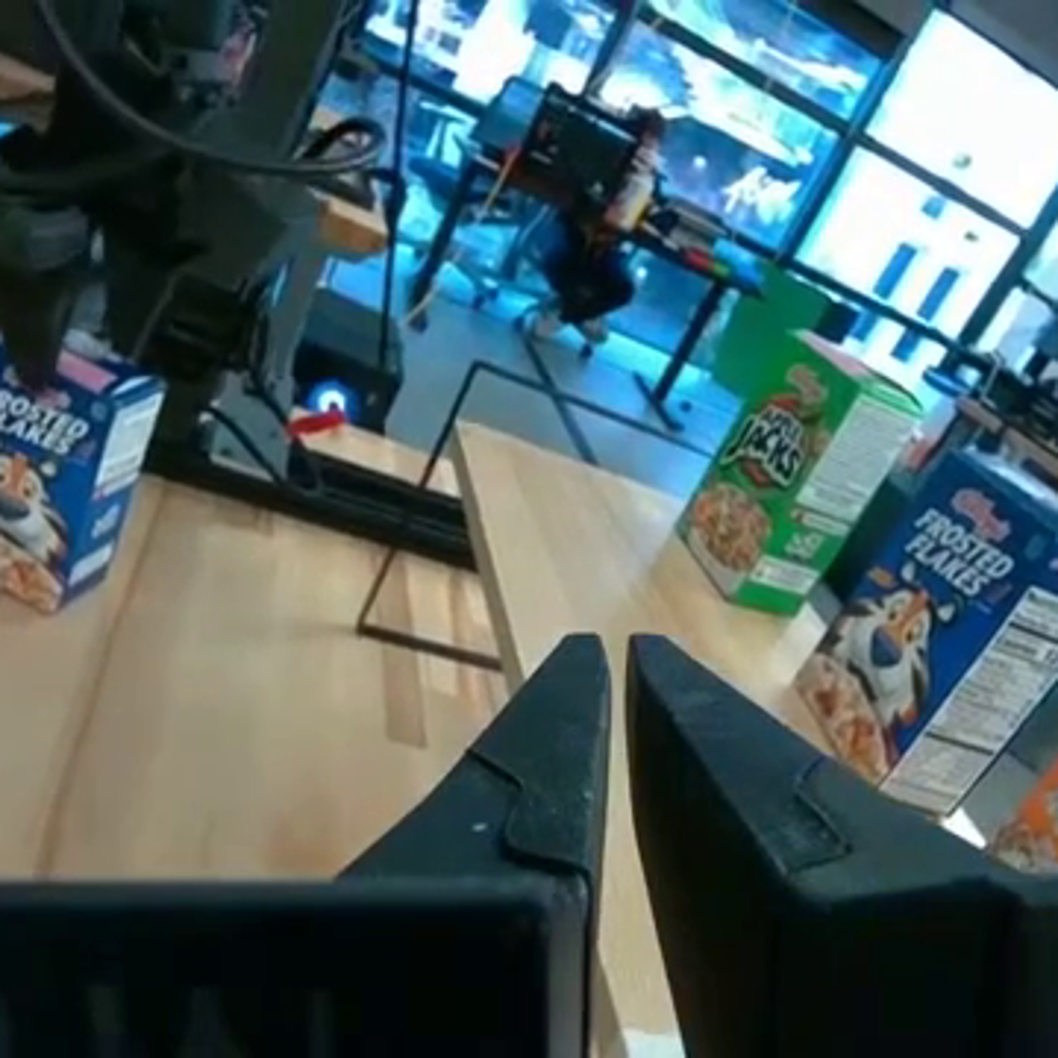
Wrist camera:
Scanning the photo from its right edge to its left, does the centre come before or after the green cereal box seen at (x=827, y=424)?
after
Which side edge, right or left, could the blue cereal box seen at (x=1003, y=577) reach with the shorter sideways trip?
right
